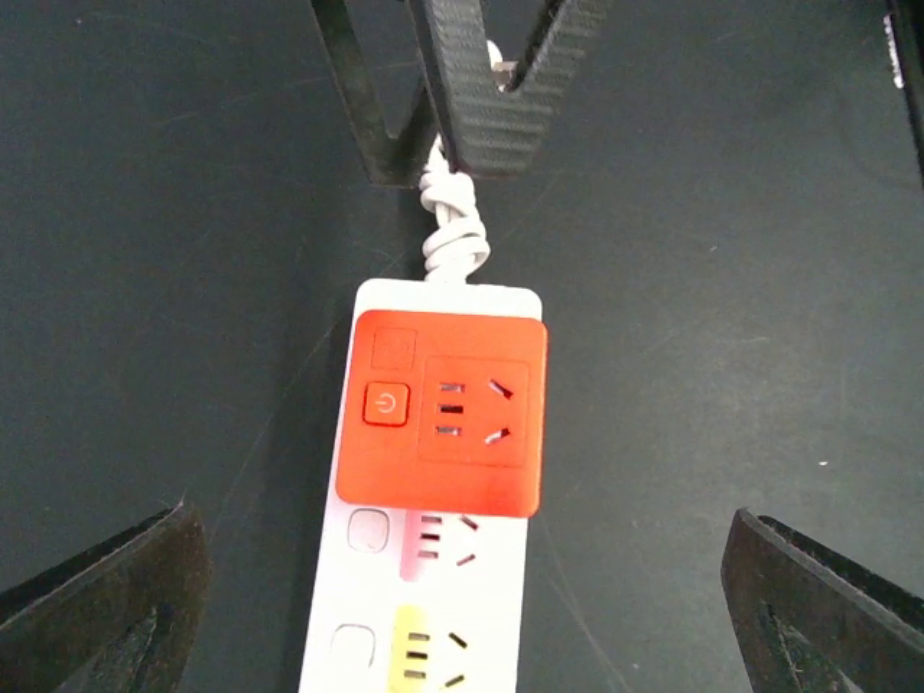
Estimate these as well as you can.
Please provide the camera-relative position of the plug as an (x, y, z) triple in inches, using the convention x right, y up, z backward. [-0.2, -0.7, -6.6]
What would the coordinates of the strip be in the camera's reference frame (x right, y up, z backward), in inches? [-1.2, -3.7, -8.2]
